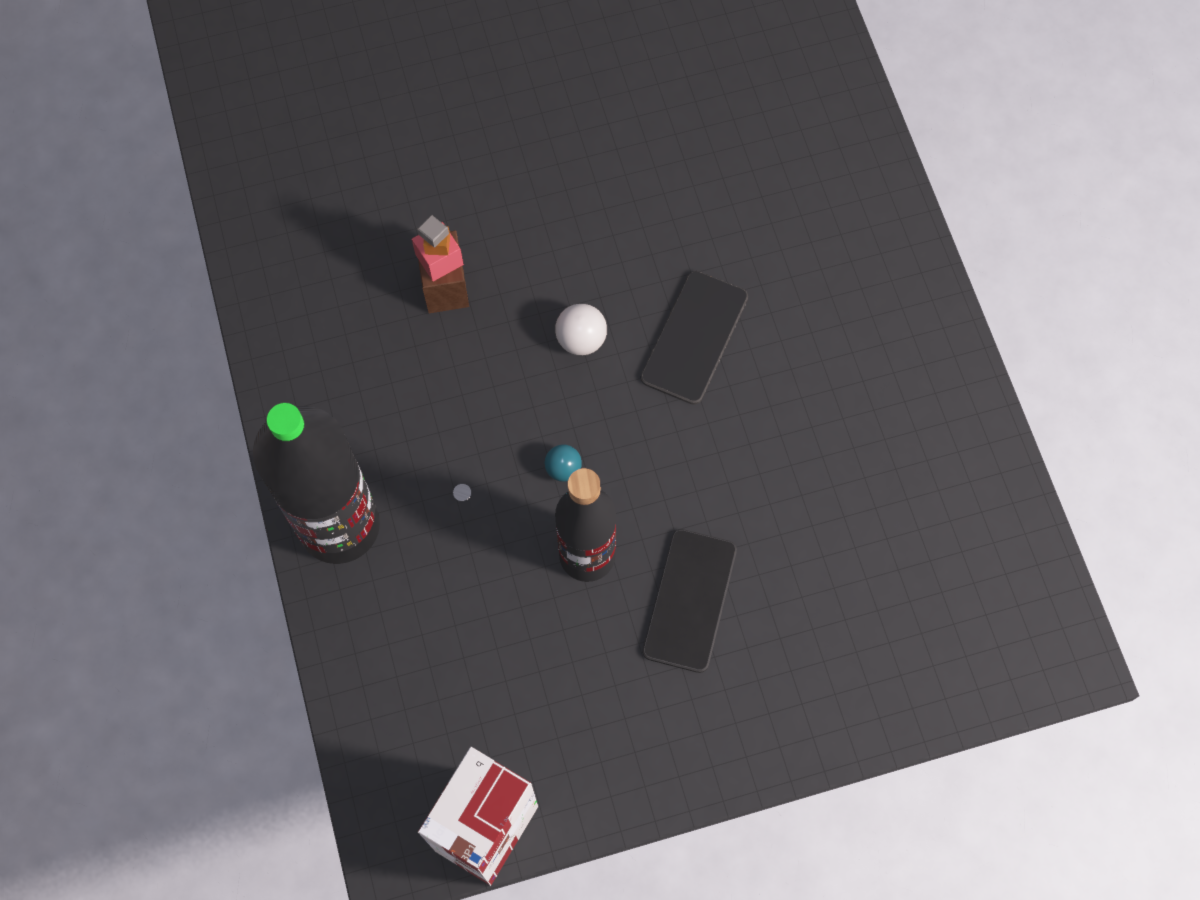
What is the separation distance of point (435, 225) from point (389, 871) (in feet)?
2.174

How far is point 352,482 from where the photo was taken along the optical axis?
1.557m

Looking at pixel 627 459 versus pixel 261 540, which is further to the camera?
pixel 261 540

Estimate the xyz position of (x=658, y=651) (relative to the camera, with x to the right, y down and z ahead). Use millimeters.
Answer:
(61, 209, 1668)

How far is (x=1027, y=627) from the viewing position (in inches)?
66.26

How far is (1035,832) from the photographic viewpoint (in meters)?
2.202

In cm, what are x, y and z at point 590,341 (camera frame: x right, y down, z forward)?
(-1.0, -11.8, 175.2)

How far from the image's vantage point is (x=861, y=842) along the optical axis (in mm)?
2199

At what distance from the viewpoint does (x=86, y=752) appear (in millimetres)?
2248

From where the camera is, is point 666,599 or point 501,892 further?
point 501,892

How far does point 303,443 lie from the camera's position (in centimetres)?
145.8

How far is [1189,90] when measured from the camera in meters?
2.610

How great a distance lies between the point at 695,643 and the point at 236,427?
1.013 metres

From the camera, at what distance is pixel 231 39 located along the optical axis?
6.367 feet

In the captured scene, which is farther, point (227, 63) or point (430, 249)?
point (227, 63)

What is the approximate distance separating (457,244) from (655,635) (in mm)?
480

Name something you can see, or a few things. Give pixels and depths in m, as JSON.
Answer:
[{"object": "phone", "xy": [694, 337], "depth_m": 1.791}, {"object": "ball", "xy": [581, 329], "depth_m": 1.745}]

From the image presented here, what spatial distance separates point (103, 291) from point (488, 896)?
43.29 inches
